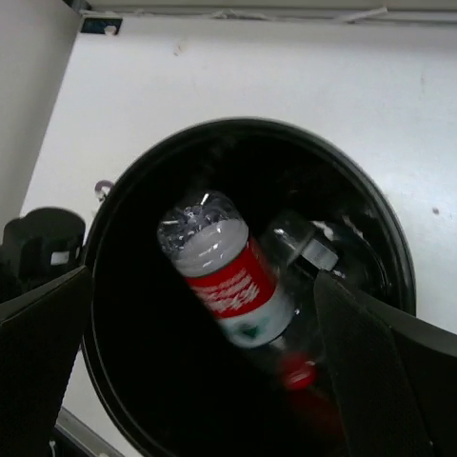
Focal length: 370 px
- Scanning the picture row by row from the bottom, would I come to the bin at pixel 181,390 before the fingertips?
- Yes.
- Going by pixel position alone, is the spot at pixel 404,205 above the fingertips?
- Yes.
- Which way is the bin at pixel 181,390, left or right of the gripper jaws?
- Left.
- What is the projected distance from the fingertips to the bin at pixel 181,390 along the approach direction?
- 1.6 centimeters.
